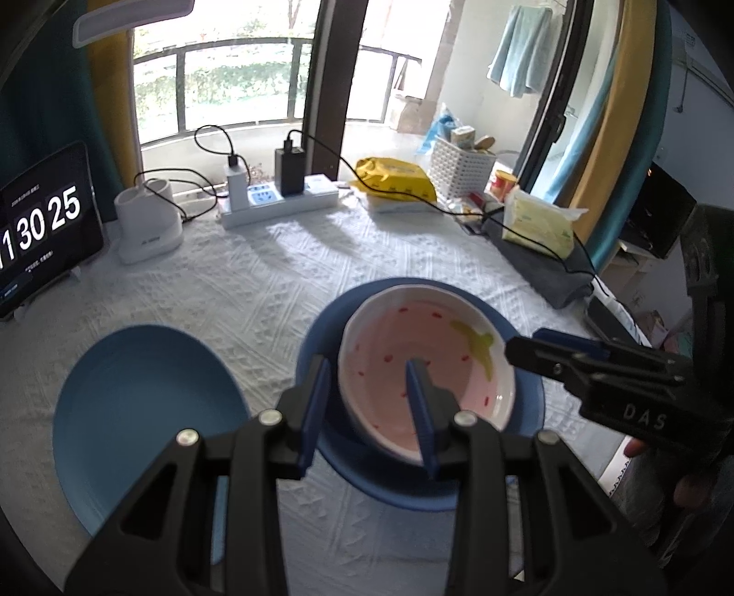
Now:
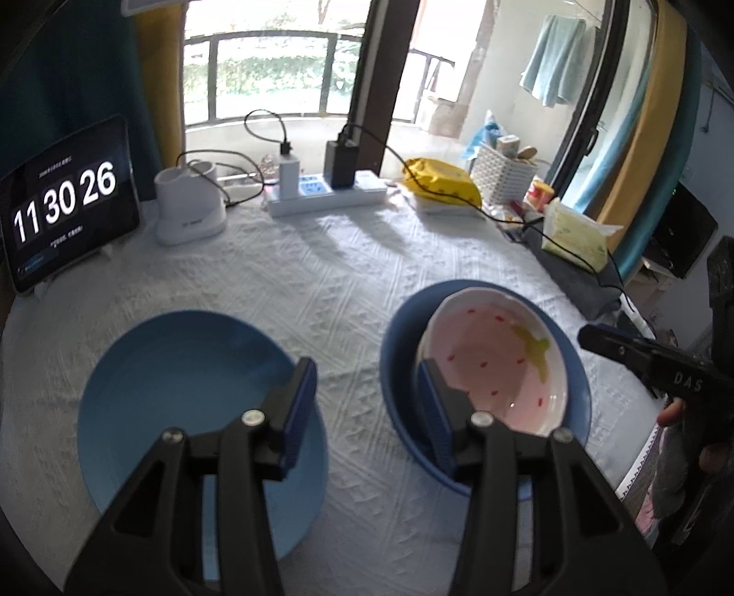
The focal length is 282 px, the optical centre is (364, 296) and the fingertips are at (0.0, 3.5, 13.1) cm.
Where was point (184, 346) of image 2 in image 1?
[139, 359]
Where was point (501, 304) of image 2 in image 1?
[436, 300]
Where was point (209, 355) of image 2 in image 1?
[161, 366]
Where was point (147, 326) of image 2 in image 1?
[107, 341]
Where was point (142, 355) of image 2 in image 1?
[104, 369]
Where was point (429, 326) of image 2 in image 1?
[347, 329]
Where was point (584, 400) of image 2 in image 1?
[536, 398]
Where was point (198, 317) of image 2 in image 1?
[150, 331]
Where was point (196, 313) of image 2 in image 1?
[148, 327]
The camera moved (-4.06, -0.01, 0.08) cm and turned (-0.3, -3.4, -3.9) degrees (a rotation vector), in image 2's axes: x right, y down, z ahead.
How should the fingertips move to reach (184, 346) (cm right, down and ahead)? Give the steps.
In image 1: (139, 359)
Lens distortion: too large to triangulate
Depth by eye ~ 18.8 cm
Right of the camera ~ -14.3 cm
Down from the camera ~ 4.0 cm
From the fingertips = (right, down, depth) - fingertips = (-14.3, 4.0, 18.8) - (0.0, 3.5, 13.1) = (-14.3, 0.5, 5.7) cm
Between the fingers? no
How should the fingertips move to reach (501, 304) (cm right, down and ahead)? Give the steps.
In image 1: (436, 300)
Lens distortion: too large to triangulate
Depth by eye ~ 19.8 cm
Right of the camera ~ 10.5 cm
Down from the camera ~ 0.6 cm
From the fingertips = (right, down, depth) - fingertips = (10.5, 0.6, 19.8) - (0.0, 3.5, 13.1) = (10.5, -2.9, 6.7) cm
Between the fingers? no
